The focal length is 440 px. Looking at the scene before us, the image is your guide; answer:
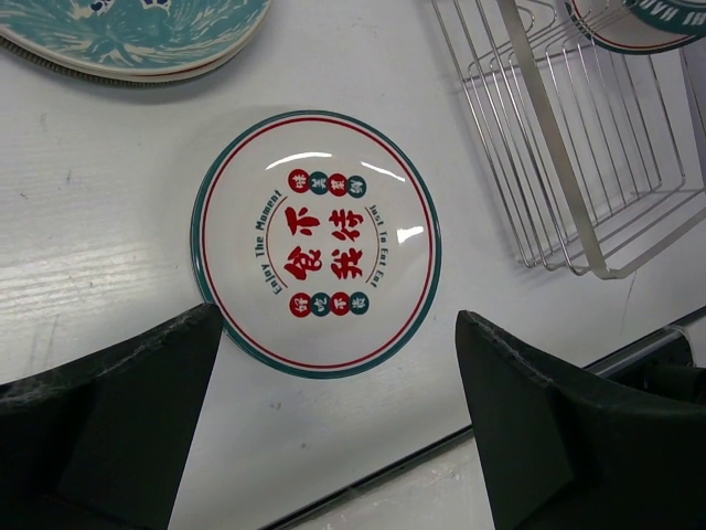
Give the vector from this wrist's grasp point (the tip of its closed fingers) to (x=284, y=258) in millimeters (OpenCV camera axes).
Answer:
(-46, -24, 178)

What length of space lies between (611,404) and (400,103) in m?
0.376

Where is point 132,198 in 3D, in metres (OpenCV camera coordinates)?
(-0.149, -0.048, 0.292)

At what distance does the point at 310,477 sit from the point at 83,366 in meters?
0.285

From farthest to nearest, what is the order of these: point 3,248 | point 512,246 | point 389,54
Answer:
point 512,246, point 389,54, point 3,248

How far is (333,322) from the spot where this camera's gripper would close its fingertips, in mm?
193

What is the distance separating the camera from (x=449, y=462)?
1.293 ft

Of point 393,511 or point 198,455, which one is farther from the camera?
point 393,511

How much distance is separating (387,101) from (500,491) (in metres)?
0.357

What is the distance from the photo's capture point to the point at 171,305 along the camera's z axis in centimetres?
29.9

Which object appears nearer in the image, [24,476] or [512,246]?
[24,476]

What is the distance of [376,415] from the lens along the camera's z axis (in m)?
0.367

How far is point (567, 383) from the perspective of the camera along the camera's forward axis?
0.271 feet

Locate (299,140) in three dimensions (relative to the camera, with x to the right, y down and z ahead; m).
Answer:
(-0.041, -0.097, 0.329)

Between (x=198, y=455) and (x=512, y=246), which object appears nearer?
(x=198, y=455)

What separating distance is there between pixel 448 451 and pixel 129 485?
35.4cm

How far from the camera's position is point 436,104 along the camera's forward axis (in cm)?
42.1

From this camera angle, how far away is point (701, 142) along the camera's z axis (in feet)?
2.158

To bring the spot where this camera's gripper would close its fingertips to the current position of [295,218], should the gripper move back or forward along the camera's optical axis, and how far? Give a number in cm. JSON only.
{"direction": "forward", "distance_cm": 18.4}

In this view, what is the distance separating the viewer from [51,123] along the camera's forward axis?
0.898 ft

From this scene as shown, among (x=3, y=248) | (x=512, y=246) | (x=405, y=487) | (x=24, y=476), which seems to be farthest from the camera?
(x=512, y=246)

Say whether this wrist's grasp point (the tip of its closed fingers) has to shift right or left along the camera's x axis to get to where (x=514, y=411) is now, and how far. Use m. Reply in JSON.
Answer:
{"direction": "right", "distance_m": 0.042}

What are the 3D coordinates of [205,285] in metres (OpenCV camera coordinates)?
(-0.098, 0.011, 0.289)

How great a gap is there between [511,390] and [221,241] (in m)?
0.246

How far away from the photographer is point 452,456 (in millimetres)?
396

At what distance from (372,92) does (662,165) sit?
1.517ft

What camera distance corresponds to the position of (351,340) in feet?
1.119
